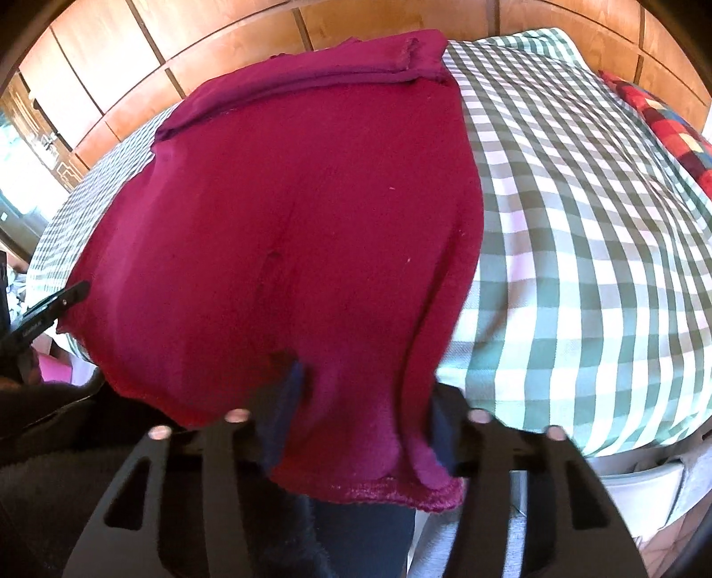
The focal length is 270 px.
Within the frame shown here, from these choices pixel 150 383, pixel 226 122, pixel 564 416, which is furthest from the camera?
pixel 226 122

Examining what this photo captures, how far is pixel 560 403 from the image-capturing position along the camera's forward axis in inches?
3.95

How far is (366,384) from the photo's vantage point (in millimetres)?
107

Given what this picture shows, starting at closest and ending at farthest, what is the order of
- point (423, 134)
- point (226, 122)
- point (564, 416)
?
point (564, 416) → point (423, 134) → point (226, 122)

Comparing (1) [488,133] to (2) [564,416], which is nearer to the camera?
(2) [564,416]

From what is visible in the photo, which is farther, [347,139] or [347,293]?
[347,139]

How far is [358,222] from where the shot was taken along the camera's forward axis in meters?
0.136

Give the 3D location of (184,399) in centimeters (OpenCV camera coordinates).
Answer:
(-8.9, 5.3, 11.7)

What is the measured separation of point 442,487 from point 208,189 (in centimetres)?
23.1

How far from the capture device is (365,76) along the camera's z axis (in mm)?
203

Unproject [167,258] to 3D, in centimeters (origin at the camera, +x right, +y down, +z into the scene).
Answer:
(-12.8, -2.7, 15.7)

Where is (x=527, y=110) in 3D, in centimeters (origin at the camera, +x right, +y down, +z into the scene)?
(17.5, -18.9, 18.8)

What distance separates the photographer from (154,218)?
0.184m

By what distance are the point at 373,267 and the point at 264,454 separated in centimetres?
8.9

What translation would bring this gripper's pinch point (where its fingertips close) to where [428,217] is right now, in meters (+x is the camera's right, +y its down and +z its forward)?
(0.036, -0.077, 0.002)

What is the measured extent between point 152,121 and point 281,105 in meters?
0.621

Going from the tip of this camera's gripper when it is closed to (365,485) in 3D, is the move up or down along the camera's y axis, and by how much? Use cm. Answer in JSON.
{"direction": "down", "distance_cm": 3.5}

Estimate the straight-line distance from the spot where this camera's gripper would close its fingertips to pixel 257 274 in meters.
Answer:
0.071

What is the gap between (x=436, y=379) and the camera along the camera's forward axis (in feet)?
0.355

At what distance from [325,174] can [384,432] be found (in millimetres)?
142

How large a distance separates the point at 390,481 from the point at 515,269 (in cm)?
11.4

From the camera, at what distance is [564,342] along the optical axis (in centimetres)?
10.6

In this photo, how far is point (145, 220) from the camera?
190mm

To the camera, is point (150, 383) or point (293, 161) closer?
point (150, 383)

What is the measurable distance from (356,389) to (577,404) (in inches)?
4.43

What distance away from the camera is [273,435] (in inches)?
2.86

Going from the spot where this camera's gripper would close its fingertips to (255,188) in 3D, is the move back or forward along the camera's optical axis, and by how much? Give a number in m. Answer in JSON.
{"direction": "forward", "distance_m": 0.034}
